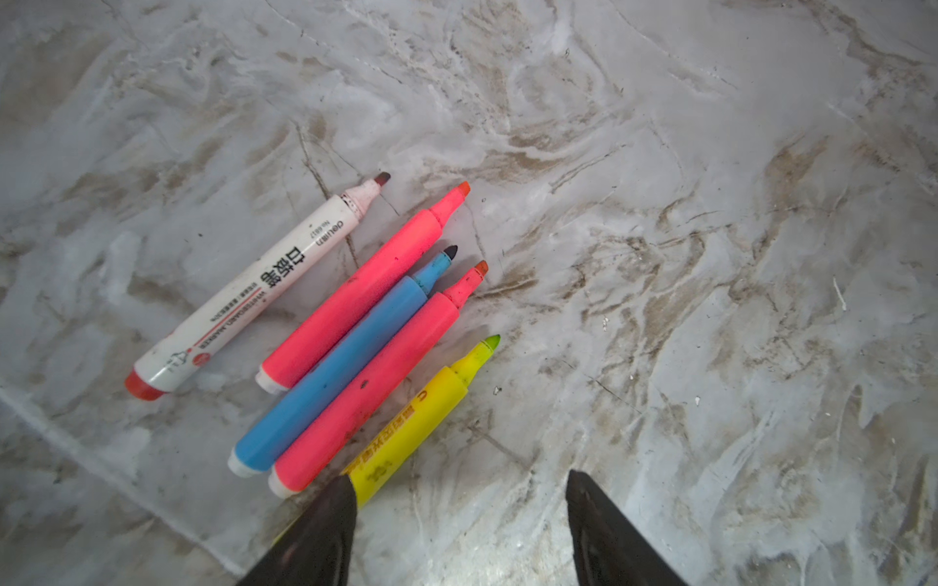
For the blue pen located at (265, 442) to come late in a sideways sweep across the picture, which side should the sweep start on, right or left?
right

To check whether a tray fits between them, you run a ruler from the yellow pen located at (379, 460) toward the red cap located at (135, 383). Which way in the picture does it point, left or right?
left

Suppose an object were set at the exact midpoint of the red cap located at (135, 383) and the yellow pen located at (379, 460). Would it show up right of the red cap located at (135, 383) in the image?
yes

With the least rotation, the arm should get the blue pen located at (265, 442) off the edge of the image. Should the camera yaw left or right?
right

